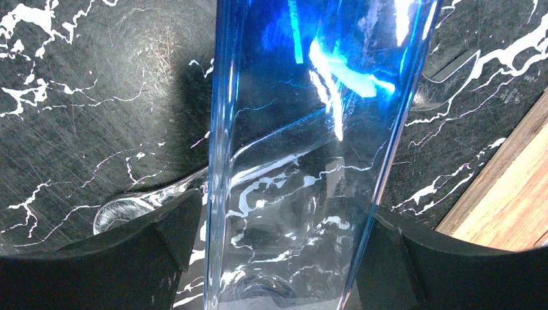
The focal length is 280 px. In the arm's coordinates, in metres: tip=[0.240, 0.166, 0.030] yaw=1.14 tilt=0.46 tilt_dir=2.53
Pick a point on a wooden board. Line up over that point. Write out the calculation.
Wooden board: pixel (497, 216)
Where the gripper would land: (270, 193)
Error right in the picture ≈ 0.146 m
Error up in the picture ≈ -0.028 m
Picture right, in the arm's axes = (cos(yaw), sin(yaw)) = (cos(1.14), sin(1.14)) = (0.418, 0.909)
Picture up, in the arm's axes = (-sin(yaw), cos(yaw)) = (-0.909, 0.418)
Move = error right × picture right + error up × picture up = 0.146 × (0.418, 0.909) + (-0.028) × (-0.909, 0.418) = (0.086, 0.121) m
Target = tip + move = (0.240, 0.166) + (0.086, 0.121) = (0.326, 0.287) m
Distance to move = √(0.086² + 0.121²) = 0.148 m
Lined up before the move (within 0.02 m)? 0.148 ≥ 0.02, so no
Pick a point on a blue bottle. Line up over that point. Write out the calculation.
Blue bottle: pixel (320, 58)
Where the gripper would land: (270, 193)
Error right in the picture ≈ 0.009 m
Error up in the picture ≈ 0.072 m
Picture right, in the arm's axes = (cos(yaw), sin(yaw)) = (cos(1.14), sin(1.14)) = (0.418, 0.909)
Picture up, in the arm's axes = (-sin(yaw), cos(yaw)) = (-0.909, 0.418)
Move = error right × picture right + error up × picture up = 0.009 × (0.418, 0.909) + 0.072 × (-0.909, 0.418) = (-0.062, 0.038) m
Target = tip + move = (0.240, 0.166) + (-0.062, 0.038) = (0.178, 0.204) m
Distance to move = √((-0.062)² + 0.038²) = 0.073 m
Lined up before the move (within 0.02 m)? 0.073 ≥ 0.02, so no
